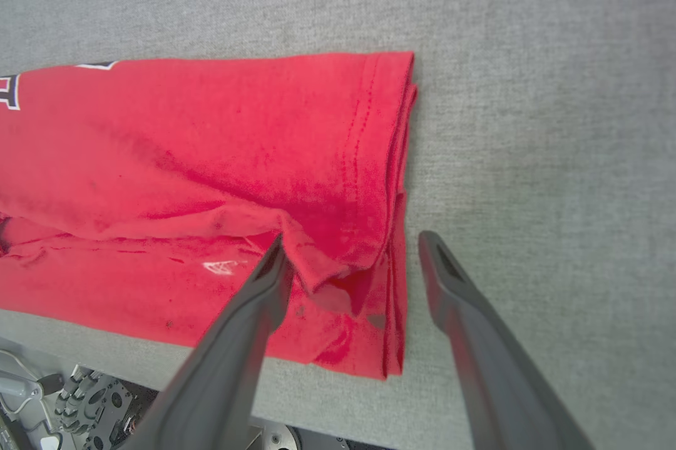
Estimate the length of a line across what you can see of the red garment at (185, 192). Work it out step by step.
Real size ≈ 14.1 cm
Edge pixels: (185, 60), (185, 344)
Size in the image = 344 - 60 = 284 px
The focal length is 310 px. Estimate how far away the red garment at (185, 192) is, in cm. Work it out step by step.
Depth = focal length × real size / size in the image = 310 × 14.1 / 284 = 15.4 cm
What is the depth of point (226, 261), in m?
0.143
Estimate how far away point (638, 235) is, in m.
0.106
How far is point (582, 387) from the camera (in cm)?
11.7
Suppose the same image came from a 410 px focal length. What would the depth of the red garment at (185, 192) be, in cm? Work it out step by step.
Depth = focal length × real size / size in the image = 410 × 14.1 / 284 = 20.4 cm
